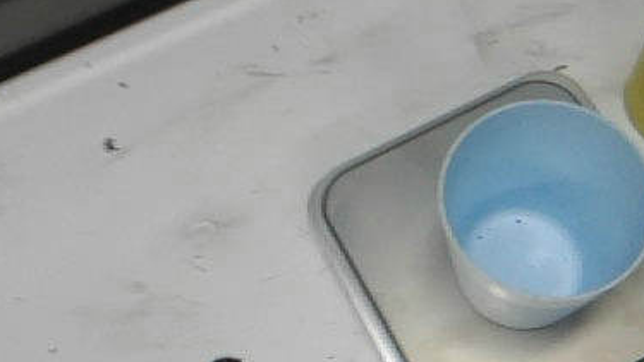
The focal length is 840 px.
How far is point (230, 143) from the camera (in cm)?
43.8
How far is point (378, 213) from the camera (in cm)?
38.0
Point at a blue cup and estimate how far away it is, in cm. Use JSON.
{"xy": [550, 199], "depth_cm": 35.4}
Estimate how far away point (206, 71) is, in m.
0.45
